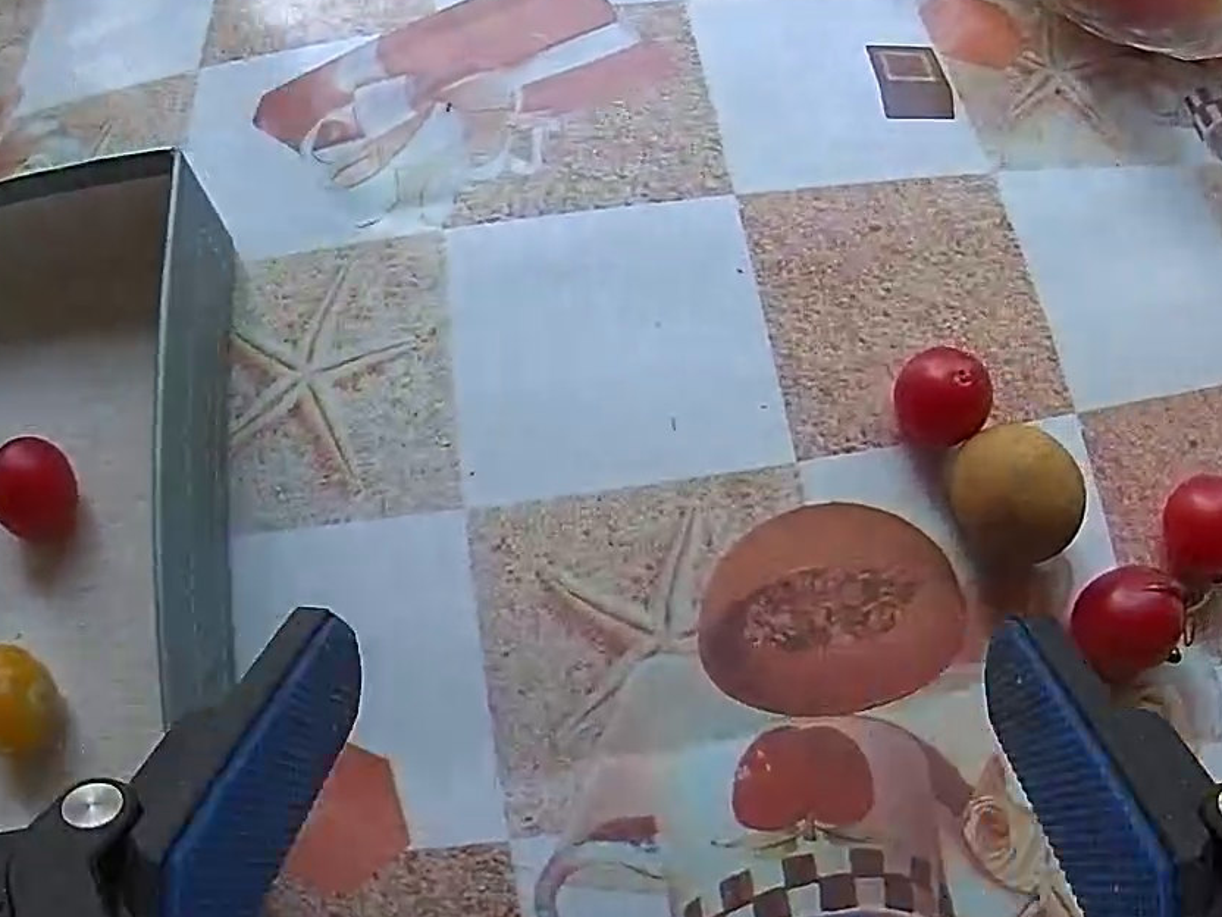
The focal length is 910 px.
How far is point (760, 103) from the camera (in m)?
0.21
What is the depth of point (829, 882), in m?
0.15
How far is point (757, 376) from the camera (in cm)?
18.6
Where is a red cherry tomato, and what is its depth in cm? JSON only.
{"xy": [937, 391], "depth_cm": 17.0}
